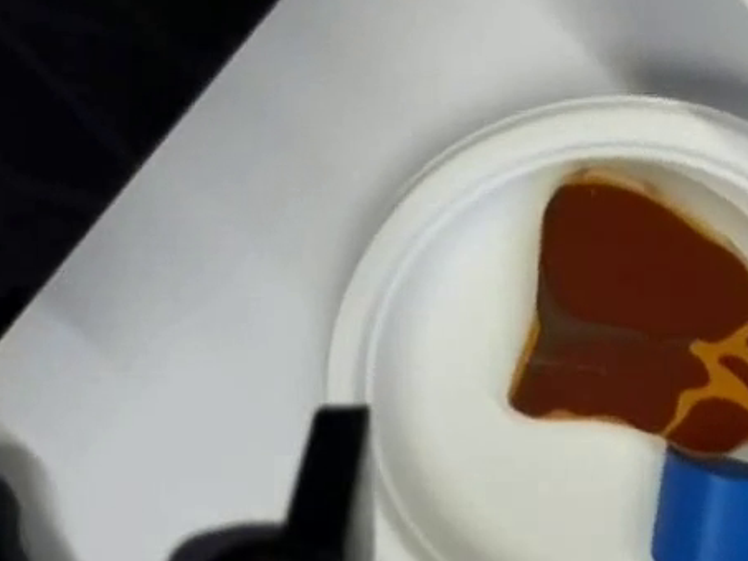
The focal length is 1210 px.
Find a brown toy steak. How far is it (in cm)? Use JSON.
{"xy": [667, 353], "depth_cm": 28.9}
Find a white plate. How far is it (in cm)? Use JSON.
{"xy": [514, 494], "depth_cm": 31.5}
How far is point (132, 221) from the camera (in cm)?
32.0
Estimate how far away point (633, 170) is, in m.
0.294
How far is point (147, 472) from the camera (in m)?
0.334
